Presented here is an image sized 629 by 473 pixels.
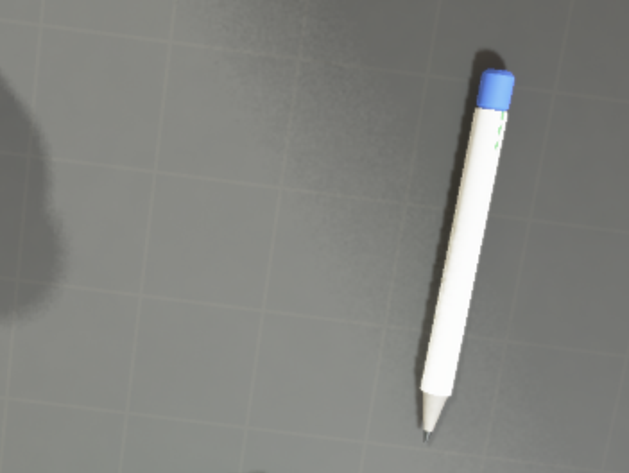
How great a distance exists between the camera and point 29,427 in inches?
9.72

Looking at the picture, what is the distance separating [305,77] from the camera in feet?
0.796

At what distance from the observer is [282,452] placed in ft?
0.833

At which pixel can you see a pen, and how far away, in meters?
(465,242), 0.244 meters

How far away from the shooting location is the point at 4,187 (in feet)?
0.784

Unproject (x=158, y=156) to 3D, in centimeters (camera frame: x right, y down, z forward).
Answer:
(-3.5, -1.8, 24.2)

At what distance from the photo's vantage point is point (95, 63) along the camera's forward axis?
9.35 inches

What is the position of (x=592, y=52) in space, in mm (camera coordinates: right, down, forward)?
(61, -40, 248)

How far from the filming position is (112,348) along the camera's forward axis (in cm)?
24.6

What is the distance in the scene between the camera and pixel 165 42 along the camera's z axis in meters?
0.238

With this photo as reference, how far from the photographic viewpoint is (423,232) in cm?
25.0
